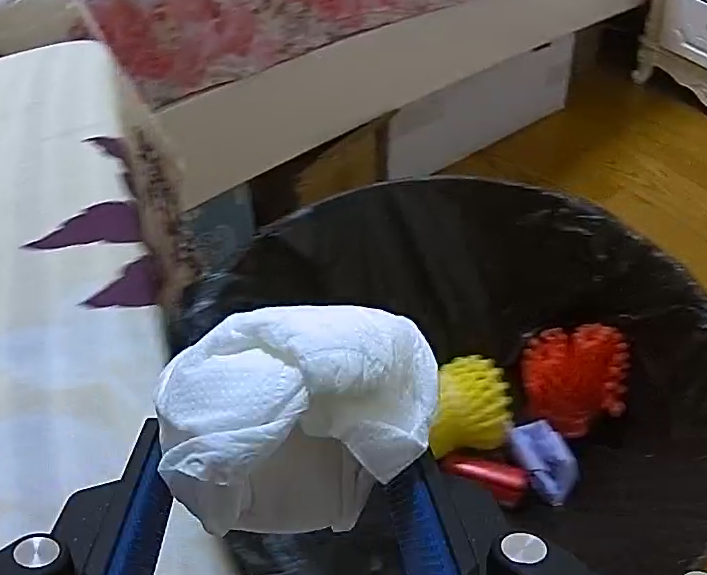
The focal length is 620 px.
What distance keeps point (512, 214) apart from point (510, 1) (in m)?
0.918

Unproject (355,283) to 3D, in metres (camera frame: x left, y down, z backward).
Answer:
(-0.001, -0.002, -0.350)

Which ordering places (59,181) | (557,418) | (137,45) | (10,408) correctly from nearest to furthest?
(10,408) < (59,181) < (557,418) < (137,45)

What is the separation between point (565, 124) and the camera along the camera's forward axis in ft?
4.871

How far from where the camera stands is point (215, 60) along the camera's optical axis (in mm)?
738

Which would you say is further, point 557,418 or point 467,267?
point 467,267

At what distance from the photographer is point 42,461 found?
159 mm

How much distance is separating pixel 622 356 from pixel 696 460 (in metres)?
0.086

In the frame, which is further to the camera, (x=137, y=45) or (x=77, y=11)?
(x=137, y=45)

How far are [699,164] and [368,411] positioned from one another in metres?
1.612

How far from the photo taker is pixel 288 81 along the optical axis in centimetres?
84.7

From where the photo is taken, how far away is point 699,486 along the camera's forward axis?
237 millimetres

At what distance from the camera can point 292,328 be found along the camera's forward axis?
0.095 m

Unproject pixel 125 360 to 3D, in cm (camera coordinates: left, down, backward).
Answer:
(7.3, 2.4, -18.8)

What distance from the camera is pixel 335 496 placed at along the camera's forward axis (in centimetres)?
10.3

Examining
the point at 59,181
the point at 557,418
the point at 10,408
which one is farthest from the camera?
the point at 557,418

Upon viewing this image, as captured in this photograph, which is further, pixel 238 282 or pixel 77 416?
pixel 238 282

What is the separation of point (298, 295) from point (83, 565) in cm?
26.4

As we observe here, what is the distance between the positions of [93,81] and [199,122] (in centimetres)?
46.8

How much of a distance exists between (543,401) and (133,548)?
0.981ft

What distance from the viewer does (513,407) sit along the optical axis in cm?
36.1

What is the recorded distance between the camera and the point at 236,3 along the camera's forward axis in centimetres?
70.7

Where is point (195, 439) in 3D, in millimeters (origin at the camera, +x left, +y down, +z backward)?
(23, 22, -86)
